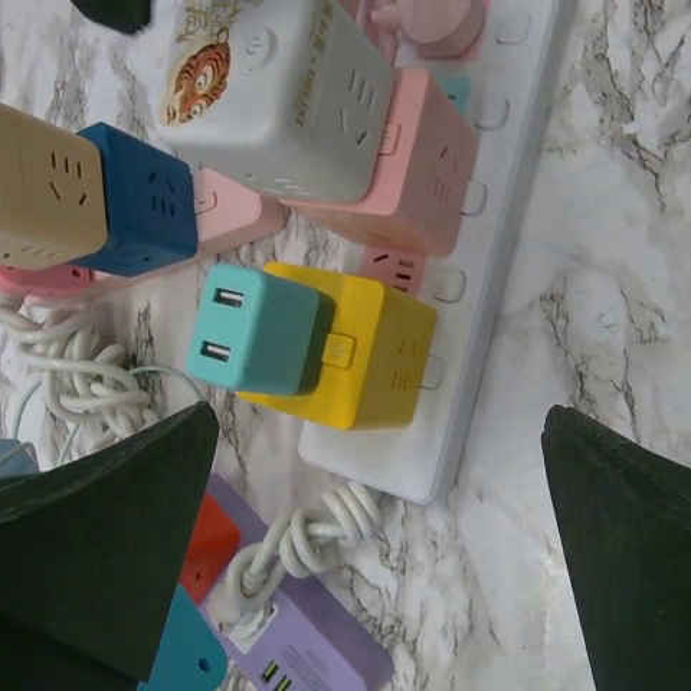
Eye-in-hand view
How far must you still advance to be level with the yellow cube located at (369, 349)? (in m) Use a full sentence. The gripper's remaining advance to be level with the yellow cube located at (369, 349) is 0.056 metres.
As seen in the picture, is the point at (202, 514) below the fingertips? Yes.
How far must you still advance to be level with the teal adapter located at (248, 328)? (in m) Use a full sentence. The gripper's remaining advance to be level with the teal adapter located at (248, 328) is 0.039 metres.
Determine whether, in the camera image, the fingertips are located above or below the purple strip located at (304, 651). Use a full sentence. In the camera image, the fingertips are above the purple strip located at (304, 651).
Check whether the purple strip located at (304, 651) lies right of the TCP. No
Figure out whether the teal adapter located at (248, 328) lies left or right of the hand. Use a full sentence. Relative to my fingers, the teal adapter located at (248, 328) is on my left.
